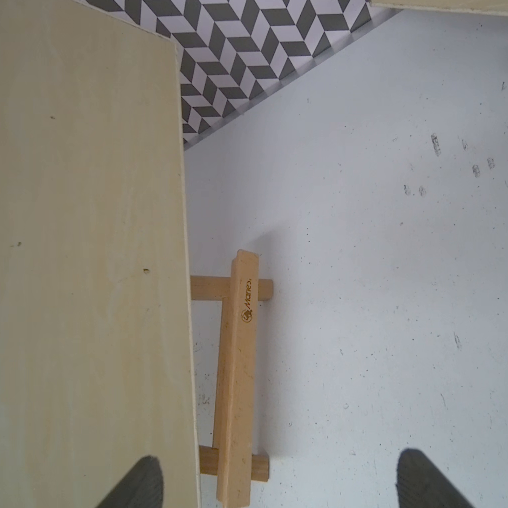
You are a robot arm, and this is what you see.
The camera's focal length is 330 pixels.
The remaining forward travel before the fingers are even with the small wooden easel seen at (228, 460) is 0.112 m.
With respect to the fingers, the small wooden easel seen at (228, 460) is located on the left.
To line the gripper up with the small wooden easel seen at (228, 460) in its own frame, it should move 0.021 m left and 0.146 m down.
